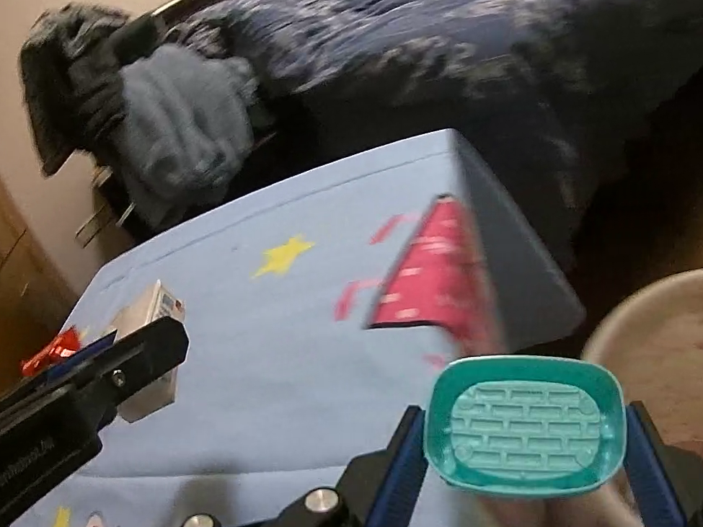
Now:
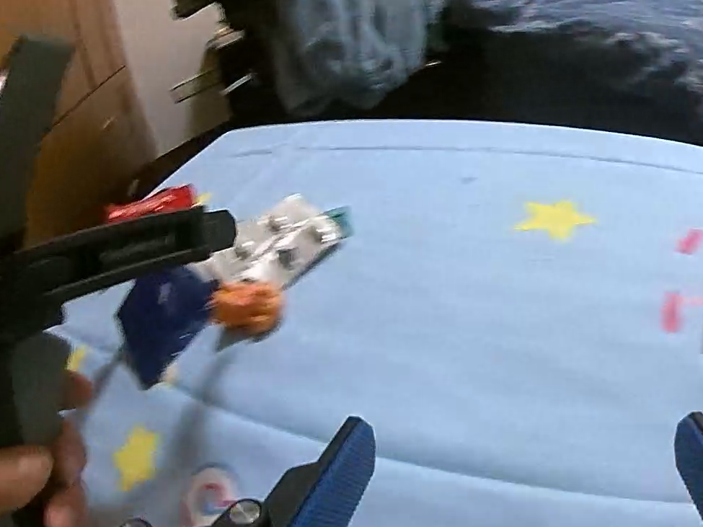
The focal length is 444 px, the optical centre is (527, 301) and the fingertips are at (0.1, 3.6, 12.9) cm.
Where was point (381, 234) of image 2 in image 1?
[180, 314]
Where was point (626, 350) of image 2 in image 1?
[305, 348]
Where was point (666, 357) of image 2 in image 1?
[333, 343]
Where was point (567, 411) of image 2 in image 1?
[260, 410]
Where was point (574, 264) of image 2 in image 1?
[289, 288]
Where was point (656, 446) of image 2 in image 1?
[313, 422]
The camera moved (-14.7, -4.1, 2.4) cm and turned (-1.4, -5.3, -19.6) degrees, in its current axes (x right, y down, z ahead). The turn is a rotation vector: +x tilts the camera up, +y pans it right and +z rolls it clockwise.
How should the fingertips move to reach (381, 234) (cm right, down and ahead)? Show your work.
Same point in image 1: (180, 314)
Lens distortion: too large to triangulate
Depth ~ 27.0 cm
Right of the camera ~ -9.3 cm
Down from the camera ~ -4.3 cm
Offset = (right, down, depth) - fingertips = (-9.3, -4.3, 27.0) - (0.1, 3.6, 12.9) = (-9.4, -7.9, 14.1) cm
Between the fingers? no
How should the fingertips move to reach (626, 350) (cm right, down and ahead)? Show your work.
Same point in image 1: (305, 348)
Lens distortion: too large to triangulate
Depth ~ 20.3 cm
Right of the camera ~ 4.7 cm
Down from the camera ~ 2.3 cm
Offset = (right, down, depth) - fingertips = (4.7, 2.3, 20.3) - (0.1, 3.6, 12.9) = (4.6, -1.3, 7.4) cm
Between the fingers? no
